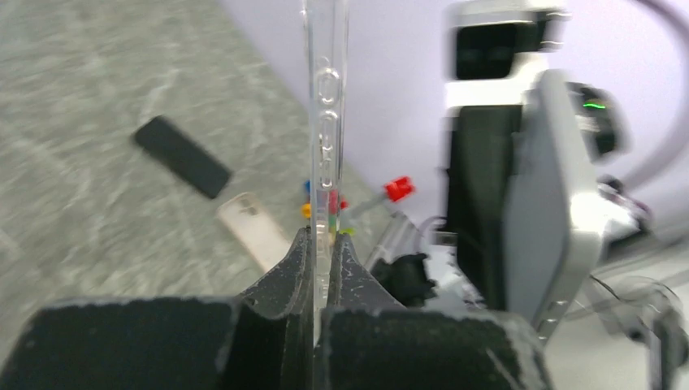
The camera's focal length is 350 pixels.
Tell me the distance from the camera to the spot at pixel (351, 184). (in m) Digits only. 0.820
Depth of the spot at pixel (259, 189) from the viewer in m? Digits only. 0.623
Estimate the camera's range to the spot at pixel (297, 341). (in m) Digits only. 0.053
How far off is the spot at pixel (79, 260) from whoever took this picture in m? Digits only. 0.393
